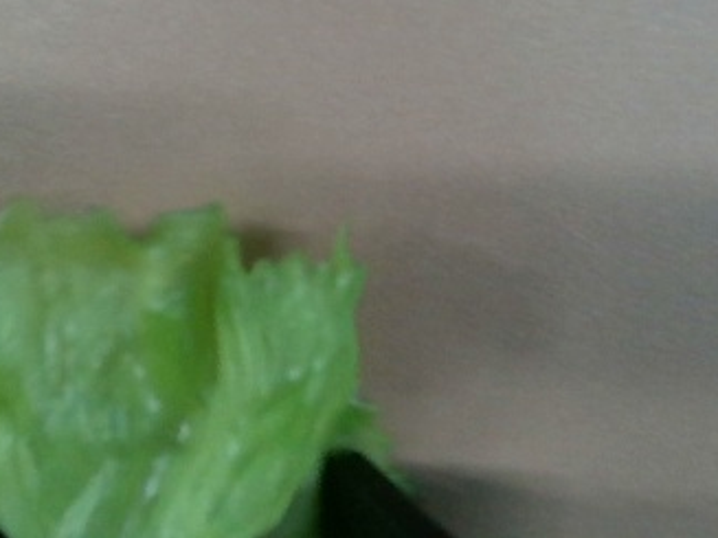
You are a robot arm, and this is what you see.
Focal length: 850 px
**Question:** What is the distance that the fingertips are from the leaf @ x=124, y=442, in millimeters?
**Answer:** Estimated at 62mm.

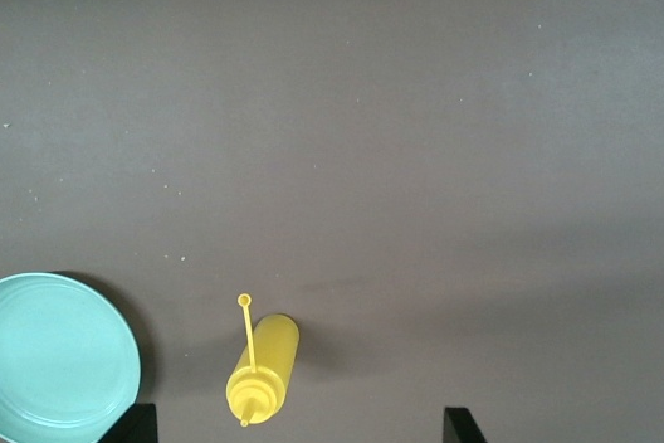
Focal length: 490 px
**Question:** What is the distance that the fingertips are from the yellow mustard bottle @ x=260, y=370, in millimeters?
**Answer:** Estimated at 231mm.

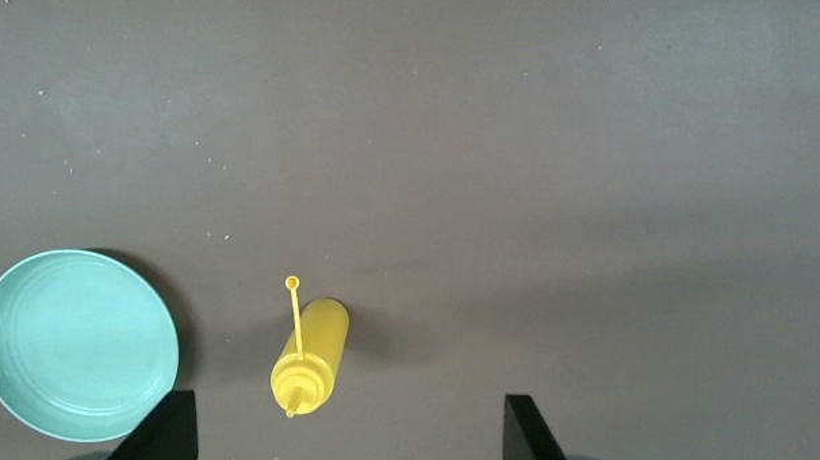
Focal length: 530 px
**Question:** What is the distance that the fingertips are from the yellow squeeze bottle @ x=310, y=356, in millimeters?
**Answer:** Estimated at 234mm.

